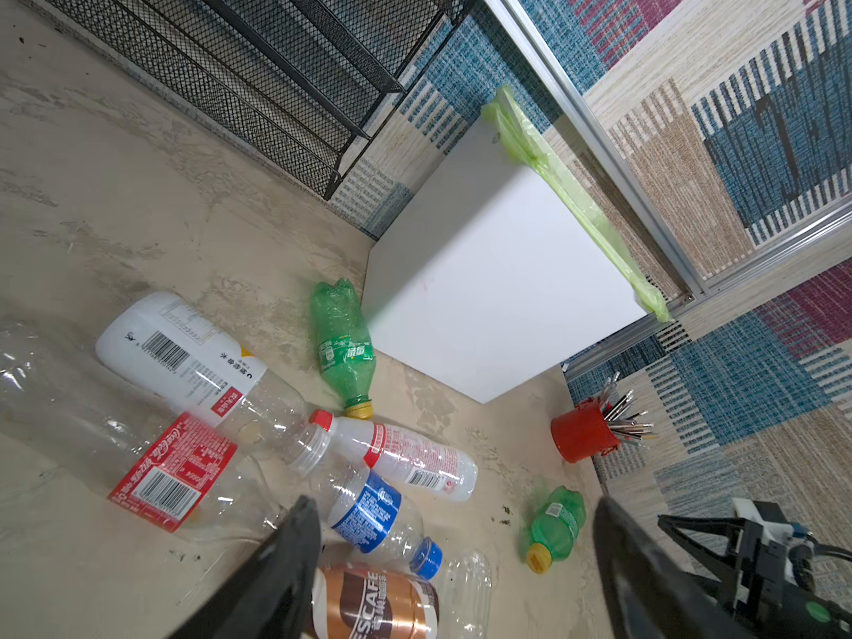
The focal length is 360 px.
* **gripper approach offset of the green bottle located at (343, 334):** 30 centimeters
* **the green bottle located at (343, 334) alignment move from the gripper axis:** left: 13 centimeters; down: 12 centimeters
